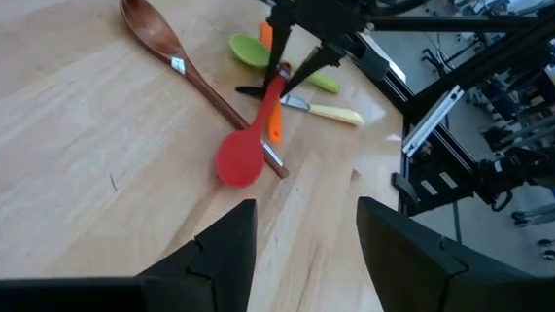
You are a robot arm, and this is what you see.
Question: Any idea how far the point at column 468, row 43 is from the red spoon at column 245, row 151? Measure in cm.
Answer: 497.5

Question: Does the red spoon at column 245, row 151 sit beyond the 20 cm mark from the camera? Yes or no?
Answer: yes

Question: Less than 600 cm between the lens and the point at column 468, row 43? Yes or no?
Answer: yes

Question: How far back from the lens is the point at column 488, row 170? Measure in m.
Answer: 0.657

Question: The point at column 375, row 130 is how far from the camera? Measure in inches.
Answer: 19.8

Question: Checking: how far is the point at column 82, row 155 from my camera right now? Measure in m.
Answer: 0.204

